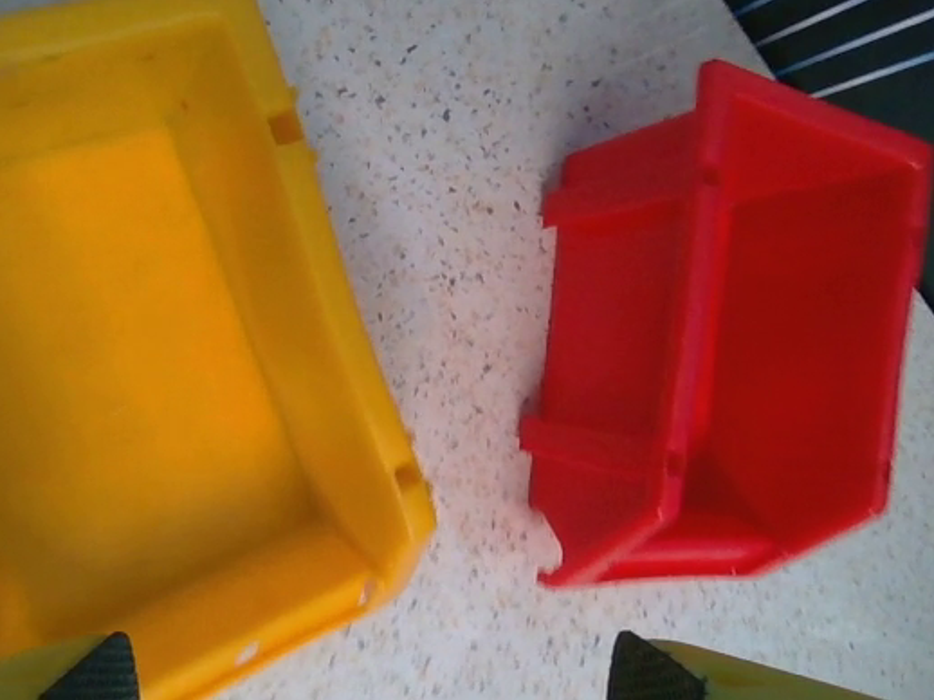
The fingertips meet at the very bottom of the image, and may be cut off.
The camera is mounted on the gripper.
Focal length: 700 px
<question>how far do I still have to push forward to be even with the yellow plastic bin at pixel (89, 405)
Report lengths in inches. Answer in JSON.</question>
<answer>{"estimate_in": 5.0}</answer>
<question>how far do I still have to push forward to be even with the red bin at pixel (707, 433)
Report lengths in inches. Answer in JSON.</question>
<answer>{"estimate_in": 8.8}</answer>
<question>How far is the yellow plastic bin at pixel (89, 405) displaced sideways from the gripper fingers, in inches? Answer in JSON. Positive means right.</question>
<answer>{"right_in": -3.5}</answer>
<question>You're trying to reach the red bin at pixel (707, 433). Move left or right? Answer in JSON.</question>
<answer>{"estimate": "right"}</answer>
